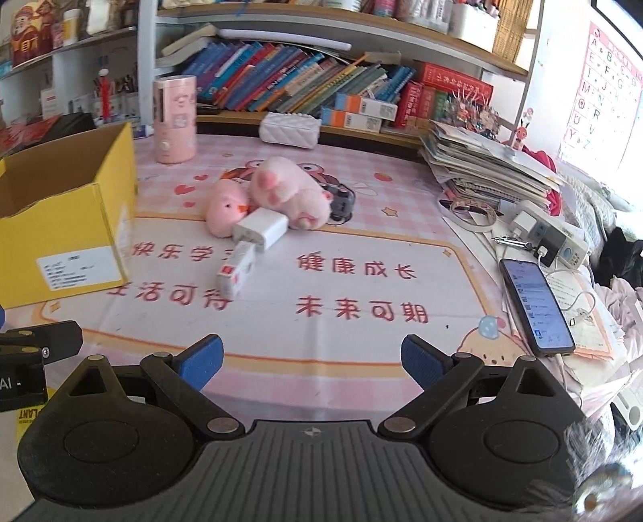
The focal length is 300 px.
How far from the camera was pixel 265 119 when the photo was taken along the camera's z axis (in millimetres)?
566

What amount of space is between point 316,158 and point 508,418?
57.6 cm

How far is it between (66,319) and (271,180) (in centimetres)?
26.8

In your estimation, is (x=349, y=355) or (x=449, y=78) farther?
(x=449, y=78)

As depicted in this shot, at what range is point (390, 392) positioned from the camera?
0.22 meters

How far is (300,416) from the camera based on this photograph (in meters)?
0.20

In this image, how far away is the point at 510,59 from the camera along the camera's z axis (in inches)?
19.37

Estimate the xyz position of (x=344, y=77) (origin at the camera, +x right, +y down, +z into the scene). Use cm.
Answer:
(8.0, -45.4, 61.4)

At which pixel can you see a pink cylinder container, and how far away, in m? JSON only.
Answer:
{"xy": [176, 120], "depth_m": 0.440}

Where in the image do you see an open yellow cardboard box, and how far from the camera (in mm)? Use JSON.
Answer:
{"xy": [68, 225], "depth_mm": 196}

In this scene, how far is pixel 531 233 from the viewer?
16.33 inches

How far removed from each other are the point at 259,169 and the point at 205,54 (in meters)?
0.52

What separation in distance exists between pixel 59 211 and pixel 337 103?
0.61 meters

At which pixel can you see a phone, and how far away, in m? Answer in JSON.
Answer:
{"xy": [537, 305], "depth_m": 0.298}

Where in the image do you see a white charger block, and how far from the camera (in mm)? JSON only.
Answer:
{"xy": [261, 229], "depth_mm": 321}

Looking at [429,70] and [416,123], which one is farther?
[416,123]

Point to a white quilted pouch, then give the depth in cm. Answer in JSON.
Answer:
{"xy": [289, 128], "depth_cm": 56.2}

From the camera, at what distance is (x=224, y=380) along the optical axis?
21.3cm

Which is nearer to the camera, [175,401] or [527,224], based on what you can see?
[175,401]

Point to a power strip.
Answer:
(572,254)

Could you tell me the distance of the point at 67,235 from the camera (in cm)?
20.0

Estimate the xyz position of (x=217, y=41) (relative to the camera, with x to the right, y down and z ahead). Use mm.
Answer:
(-235, -563, 565)

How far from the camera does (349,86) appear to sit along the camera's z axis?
62.9 centimetres
